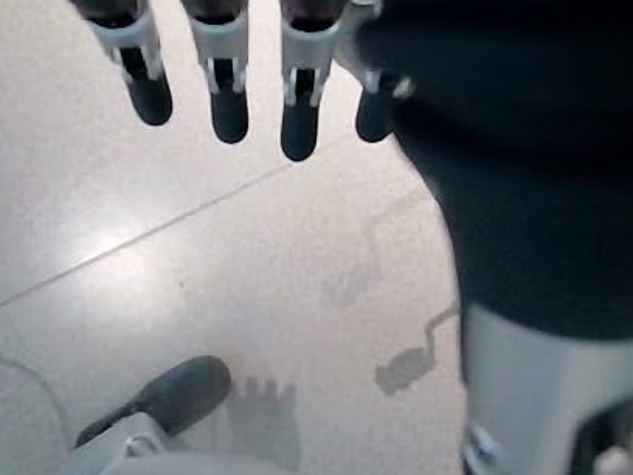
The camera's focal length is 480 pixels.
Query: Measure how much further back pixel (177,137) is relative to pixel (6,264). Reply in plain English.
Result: 0.109 m behind.
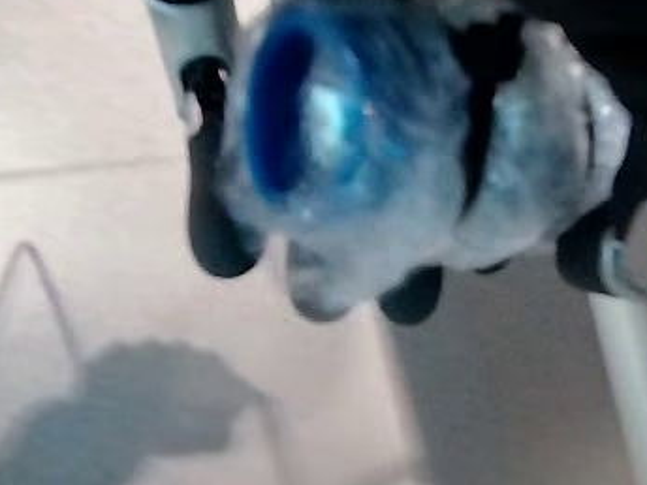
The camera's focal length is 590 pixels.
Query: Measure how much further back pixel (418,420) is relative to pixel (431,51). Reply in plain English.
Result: 0.432 m behind.
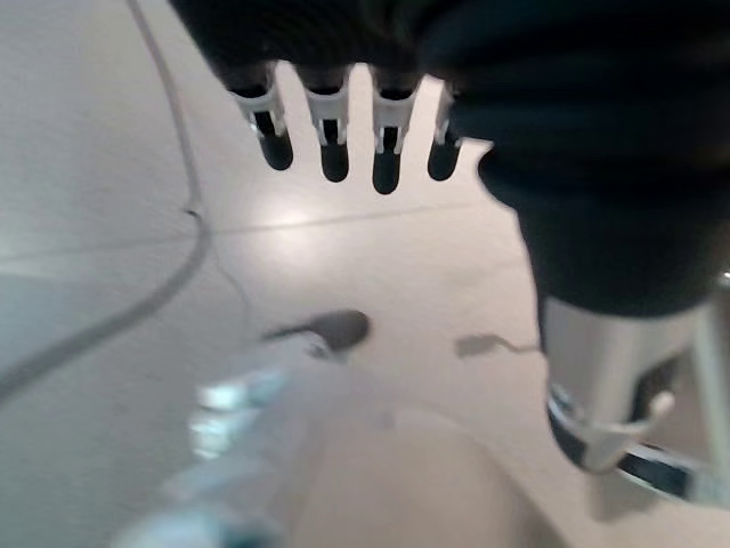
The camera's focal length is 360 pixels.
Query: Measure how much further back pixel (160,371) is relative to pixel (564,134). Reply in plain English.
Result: 0.531 m behind.
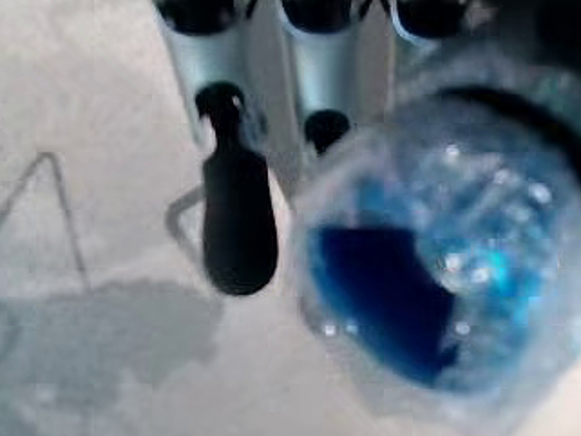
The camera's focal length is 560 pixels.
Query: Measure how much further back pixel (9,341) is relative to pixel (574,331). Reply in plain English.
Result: 0.382 m behind.
